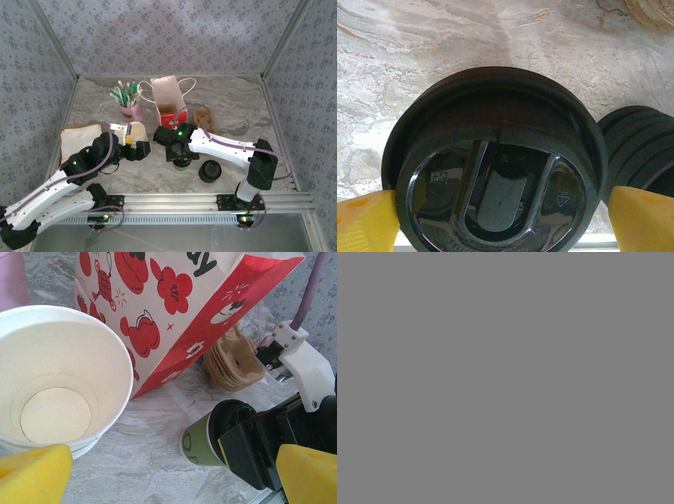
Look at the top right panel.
the takeout coffee at (494,176) in-plane fingertip correction (m; use signs: + is left and up) ... (0.003, 0.015)
